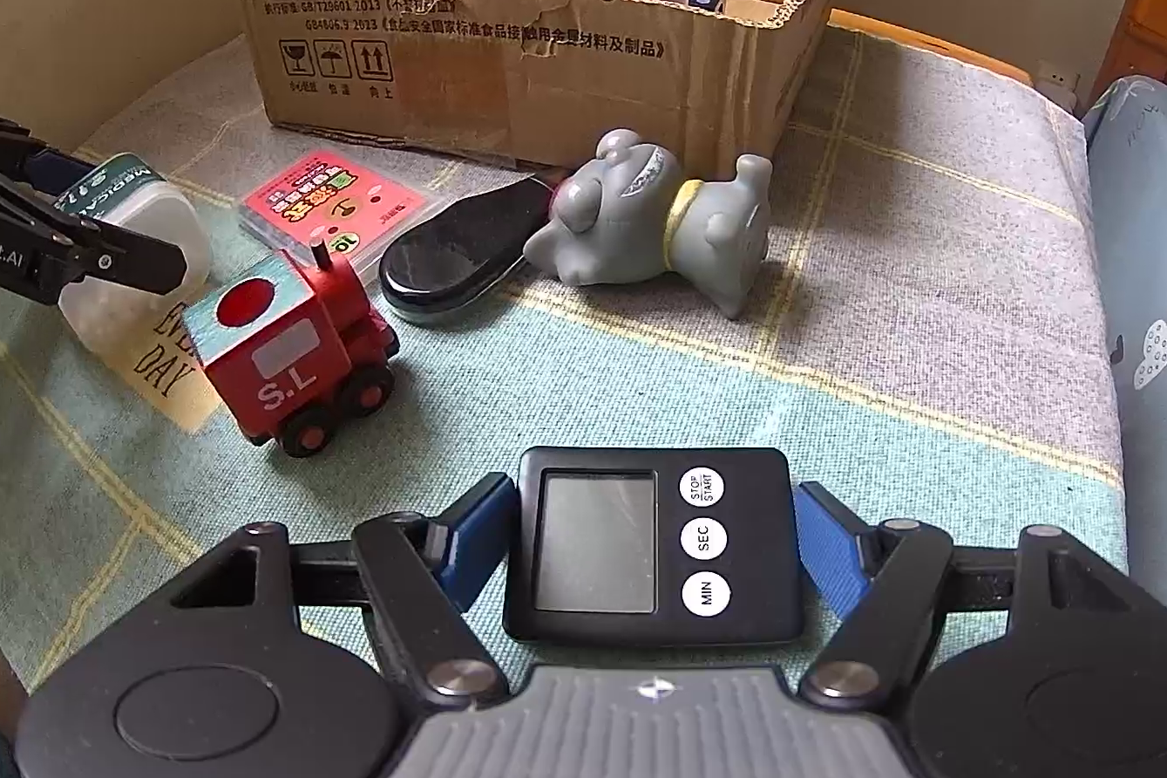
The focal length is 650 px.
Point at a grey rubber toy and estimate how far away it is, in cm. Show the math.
Pixel: (631, 219)
Opposite edges: (639, 281), (665, 149)
Size in pixels = √((665 - 639)² + (281 - 149)²) = 135 px
True size ≈ 4.3 cm
Distance from the camera = focal length × true size / size in pixels = 650 × 4.3 / 135 = 20.7 cm
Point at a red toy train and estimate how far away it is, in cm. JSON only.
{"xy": [292, 344], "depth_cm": 14.3}
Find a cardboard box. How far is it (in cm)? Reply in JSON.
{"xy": [383, 37], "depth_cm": 22.6}
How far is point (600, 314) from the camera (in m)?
0.209
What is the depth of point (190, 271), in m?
0.199
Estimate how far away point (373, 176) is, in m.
0.237
